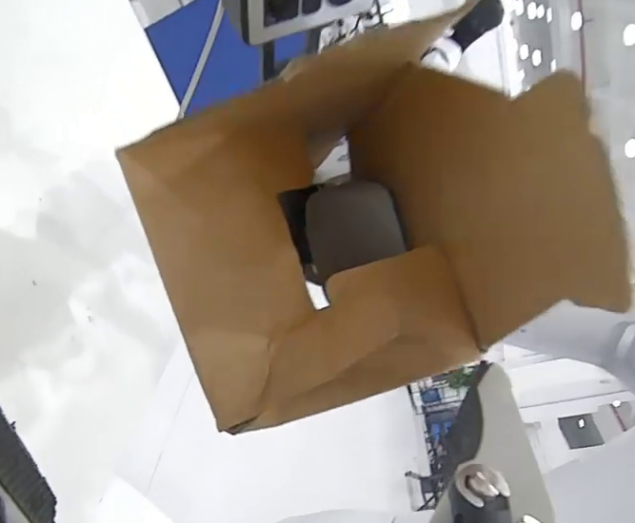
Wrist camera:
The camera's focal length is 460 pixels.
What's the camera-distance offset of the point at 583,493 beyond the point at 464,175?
Approx. 22.8 centimetres.

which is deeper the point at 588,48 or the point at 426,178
The point at 588,48.

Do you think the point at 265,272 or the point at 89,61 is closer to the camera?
The point at 265,272.

